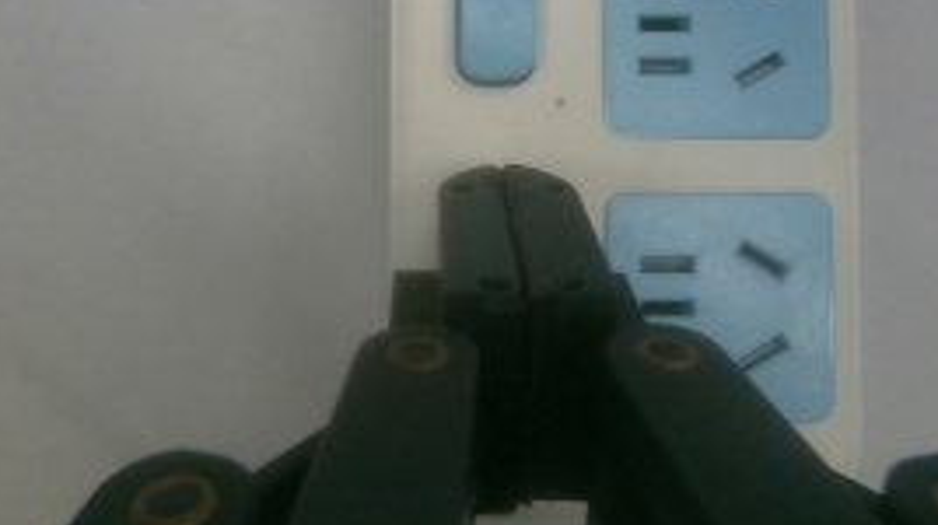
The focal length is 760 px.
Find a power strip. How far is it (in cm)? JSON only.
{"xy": [628, 33], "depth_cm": 11.4}
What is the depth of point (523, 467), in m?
0.081
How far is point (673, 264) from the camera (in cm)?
11.3
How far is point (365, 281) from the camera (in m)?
0.141
